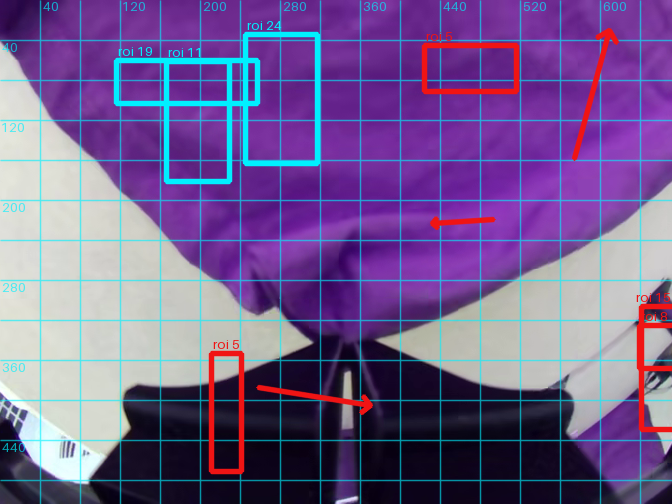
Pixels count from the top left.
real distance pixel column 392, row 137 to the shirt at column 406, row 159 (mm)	9
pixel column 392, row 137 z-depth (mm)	103
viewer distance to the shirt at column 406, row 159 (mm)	107
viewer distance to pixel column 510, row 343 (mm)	184
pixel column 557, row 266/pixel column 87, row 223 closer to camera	pixel column 87, row 223
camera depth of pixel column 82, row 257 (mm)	110
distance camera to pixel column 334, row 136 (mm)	100
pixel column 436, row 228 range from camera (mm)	121
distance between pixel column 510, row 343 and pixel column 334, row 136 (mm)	172
